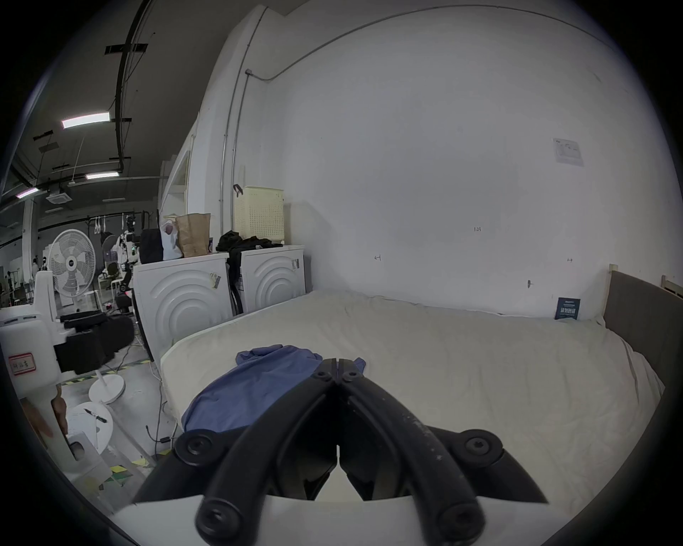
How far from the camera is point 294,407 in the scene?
64 mm

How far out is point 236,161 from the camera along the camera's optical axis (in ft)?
5.816

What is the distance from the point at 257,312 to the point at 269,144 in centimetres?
188.8

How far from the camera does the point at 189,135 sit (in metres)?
2.059

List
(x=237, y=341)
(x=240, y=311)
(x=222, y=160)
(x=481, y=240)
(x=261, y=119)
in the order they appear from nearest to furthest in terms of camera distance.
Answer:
(x=237, y=341) → (x=481, y=240) → (x=240, y=311) → (x=222, y=160) → (x=261, y=119)

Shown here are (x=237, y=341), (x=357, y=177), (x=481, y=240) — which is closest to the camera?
(x=237, y=341)

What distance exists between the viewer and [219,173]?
166.5 centimetres

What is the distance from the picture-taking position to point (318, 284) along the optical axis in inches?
67.31

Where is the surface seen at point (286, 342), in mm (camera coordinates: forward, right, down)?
(717, -209, 261)

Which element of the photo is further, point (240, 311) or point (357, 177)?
point (357, 177)

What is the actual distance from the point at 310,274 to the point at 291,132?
4.683ft

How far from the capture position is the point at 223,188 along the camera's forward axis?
5.661 feet

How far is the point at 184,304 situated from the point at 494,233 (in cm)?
171.9

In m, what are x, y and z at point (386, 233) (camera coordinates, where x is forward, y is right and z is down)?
(1.284, 0.290, -0.264)

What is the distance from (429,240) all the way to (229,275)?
124.2 cm

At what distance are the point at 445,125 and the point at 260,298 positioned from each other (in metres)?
1.630

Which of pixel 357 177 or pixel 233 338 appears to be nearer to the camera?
pixel 233 338

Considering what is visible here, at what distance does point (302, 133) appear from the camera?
5.133ft

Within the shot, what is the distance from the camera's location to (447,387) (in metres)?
0.434

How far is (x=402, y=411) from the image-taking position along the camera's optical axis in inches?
2.41

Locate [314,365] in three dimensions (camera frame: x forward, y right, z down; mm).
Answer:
(566, -81, 277)

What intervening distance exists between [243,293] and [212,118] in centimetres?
202.7
